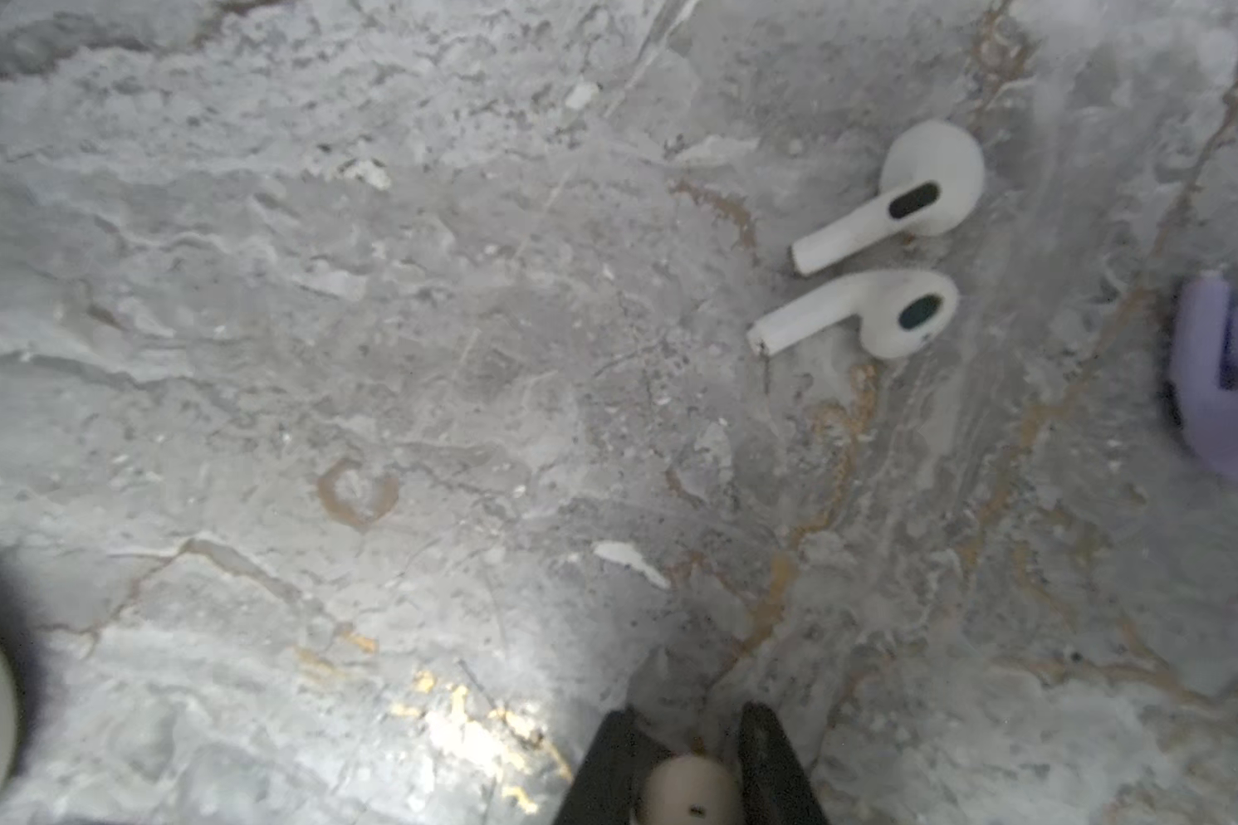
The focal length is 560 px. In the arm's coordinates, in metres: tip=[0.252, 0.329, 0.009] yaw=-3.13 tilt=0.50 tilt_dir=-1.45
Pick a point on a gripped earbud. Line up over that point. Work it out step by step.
Gripped earbud: at (690, 814)
Spot straight below the gripper: (682, 741)
Error right in the picture ≈ 0.002 m
Error up in the picture ≈ -0.006 m
Picture right, in the arm's axes = (cos(yaw), sin(yaw)) = (cos(-3.13), sin(-3.13)) = (-1.000, -0.012)
Picture up, in the arm's axes = (-sin(yaw), cos(yaw)) = (0.012, -1.000)
Move = error right × picture right + error up × picture up = 0.002 × (-1.000, -0.012) + (-0.006) × (0.012, -1.000) = (-0.002, 0.006) m
Target = tip + move = (0.252, 0.329) + (-0.002, 0.006) = (0.250, 0.335) m
Length of the move = √((-0.002)² + 0.006²) = 0.006 m
Lined up to begin with (within 0.02 m)? 0.006 < 0.02, so yes
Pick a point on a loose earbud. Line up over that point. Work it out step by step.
Loose earbud: at (894, 197)
Spot straight below the gripper: (682, 741)
Error right in the picture ≈ 0.034 m
Error up in the picture ≈ 0.083 m
Picture right, in the arm's axes = (cos(yaw), sin(yaw)) = (cos(-3.13), sin(-3.13)) = (-1.000, -0.012)
Picture up, in the arm's axes = (-sin(yaw), cos(yaw)) = (0.012, -1.000)
Move = error right × picture right + error up × picture up = 0.034 × (-1.000, -0.012) + 0.083 × (0.012, -1.000) = (-0.033, -0.083) m
Target = tip + move = (0.252, 0.329) + (-0.033, -0.083) = (0.219, 0.246) m
Length of the move = √((-0.033)² + (-0.083)²) = 0.089 m
Lined up to begin with (within 0.02 m)? 0.089 ≥ 0.02, so no
